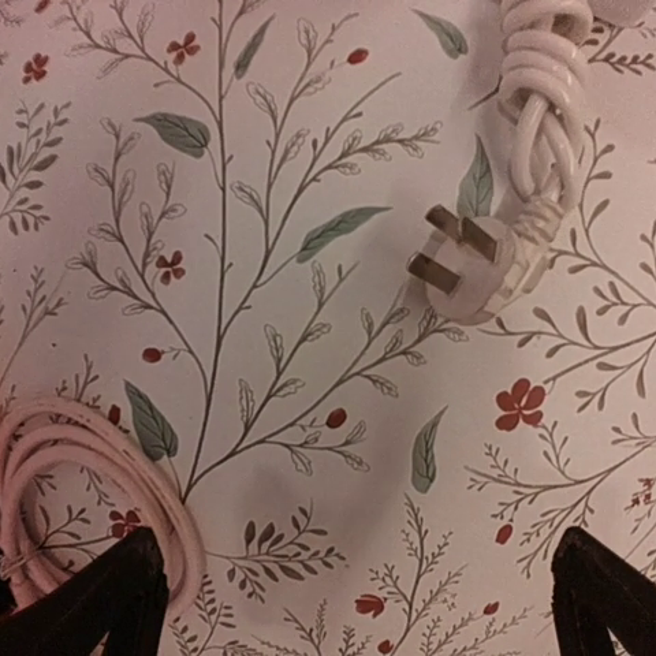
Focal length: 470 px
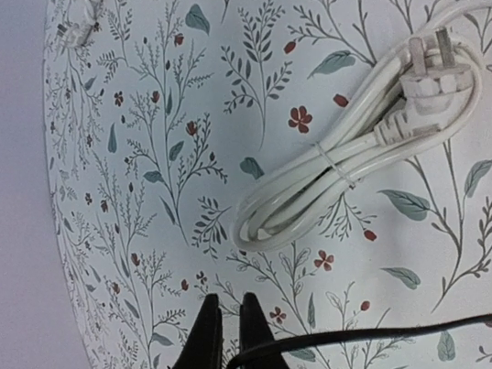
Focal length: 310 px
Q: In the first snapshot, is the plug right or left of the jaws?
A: right
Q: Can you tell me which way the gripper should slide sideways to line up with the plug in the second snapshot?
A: right
